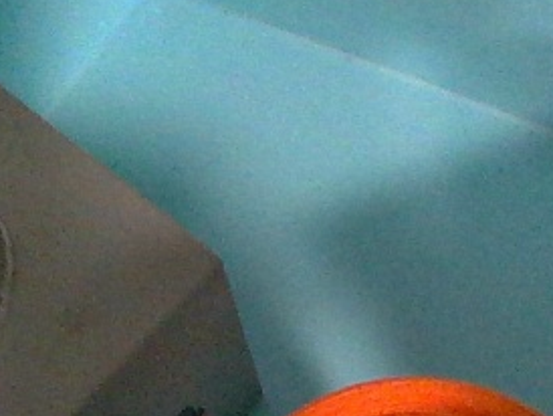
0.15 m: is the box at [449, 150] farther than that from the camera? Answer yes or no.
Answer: Yes.
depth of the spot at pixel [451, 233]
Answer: Around 0.225 m.
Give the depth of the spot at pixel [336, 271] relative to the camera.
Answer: Around 0.222 m.
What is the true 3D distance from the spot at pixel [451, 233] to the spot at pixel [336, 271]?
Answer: Around 0.034 m.
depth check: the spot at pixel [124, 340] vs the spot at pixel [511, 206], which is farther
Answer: The spot at pixel [511, 206].
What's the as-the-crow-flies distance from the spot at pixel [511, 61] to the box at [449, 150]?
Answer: Around 0.031 m.
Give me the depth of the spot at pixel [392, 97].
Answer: Around 0.249 m.
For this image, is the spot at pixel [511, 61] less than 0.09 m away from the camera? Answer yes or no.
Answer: No.
